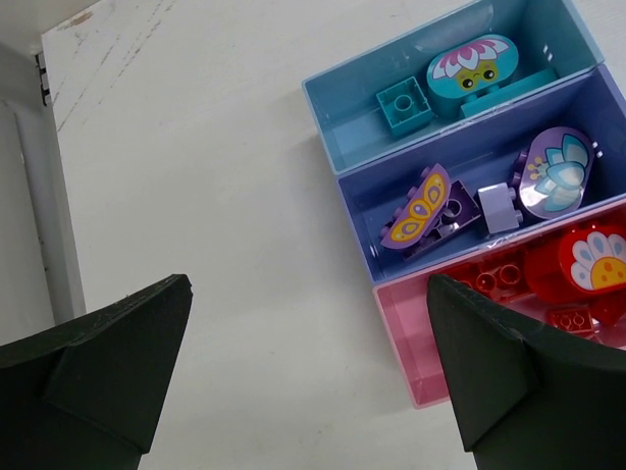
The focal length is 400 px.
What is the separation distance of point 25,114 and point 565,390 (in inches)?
26.47

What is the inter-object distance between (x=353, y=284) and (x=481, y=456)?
0.713ft

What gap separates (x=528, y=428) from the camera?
0.076 metres

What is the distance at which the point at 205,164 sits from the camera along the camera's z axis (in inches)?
14.64

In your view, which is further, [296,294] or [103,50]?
[103,50]

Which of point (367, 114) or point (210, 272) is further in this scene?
point (210, 272)

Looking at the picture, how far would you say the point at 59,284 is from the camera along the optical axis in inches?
18.77

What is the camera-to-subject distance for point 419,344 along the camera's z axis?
290mm

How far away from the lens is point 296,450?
1.017 feet

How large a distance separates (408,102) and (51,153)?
0.384 meters

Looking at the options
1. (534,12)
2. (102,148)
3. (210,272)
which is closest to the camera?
(534,12)

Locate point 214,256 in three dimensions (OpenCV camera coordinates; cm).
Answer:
(-8.7, 1.9, 35.5)

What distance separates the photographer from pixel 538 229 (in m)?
0.219

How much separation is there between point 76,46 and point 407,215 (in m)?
0.420

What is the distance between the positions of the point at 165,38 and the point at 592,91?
38.0 centimetres

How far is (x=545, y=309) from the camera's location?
0.886 feet

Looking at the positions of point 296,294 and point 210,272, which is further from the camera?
point 210,272

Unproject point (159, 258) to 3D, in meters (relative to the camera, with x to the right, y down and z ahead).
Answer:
(-0.142, 0.022, 0.372)

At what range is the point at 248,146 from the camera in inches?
14.25

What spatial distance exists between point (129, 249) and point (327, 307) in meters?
0.202

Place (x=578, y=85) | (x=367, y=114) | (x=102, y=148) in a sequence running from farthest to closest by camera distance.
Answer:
(x=102, y=148) → (x=367, y=114) → (x=578, y=85)

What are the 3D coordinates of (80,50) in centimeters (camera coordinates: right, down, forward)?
(-25.5, -20.2, 44.0)

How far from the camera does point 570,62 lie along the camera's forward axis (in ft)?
0.803
